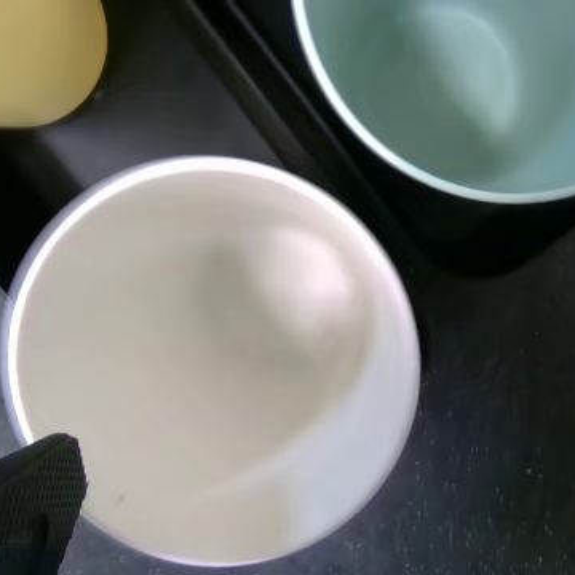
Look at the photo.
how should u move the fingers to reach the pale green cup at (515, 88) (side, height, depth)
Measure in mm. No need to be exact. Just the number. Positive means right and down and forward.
[56, -55, 112]
